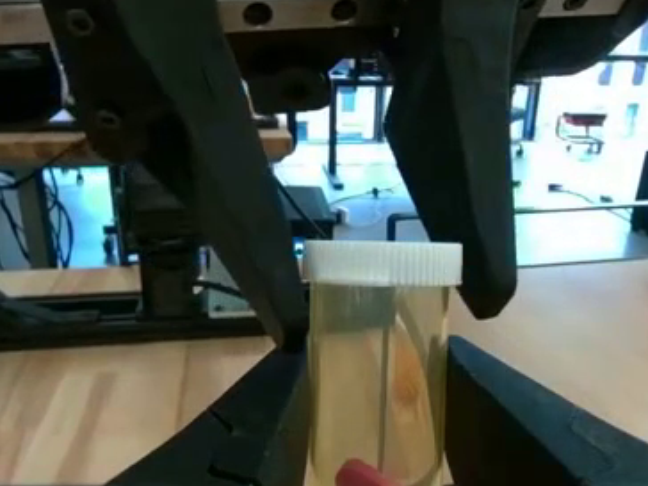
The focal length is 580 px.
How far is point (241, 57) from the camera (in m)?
0.147
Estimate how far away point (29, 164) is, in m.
1.399
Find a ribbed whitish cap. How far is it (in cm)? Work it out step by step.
Position in the image: (340, 262)
Edges: (305, 263), (461, 263)
Size in the image = 461 - 305 = 156 px
Actual size ≈ 2.5 cm
Depth = focal length * actual size / size in the image = 580 * 2.5 / 156 = 9.3 cm
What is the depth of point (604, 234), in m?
3.197
